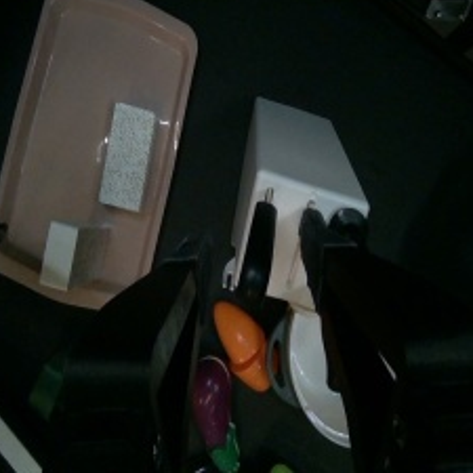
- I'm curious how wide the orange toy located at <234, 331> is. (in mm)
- 36 mm.
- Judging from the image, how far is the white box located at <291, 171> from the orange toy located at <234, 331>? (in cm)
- 13.9 cm.
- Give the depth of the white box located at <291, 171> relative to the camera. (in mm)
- 205 mm.
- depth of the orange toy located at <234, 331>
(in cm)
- 29.3 cm.
